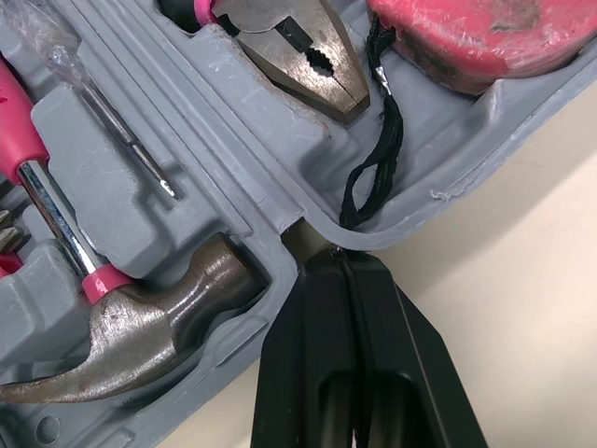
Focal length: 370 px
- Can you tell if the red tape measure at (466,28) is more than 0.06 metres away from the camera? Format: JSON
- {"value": true}
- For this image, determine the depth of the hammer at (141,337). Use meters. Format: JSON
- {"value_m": 0.096}
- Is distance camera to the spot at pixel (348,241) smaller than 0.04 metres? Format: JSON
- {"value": false}
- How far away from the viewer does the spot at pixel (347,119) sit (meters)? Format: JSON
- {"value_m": 0.107}
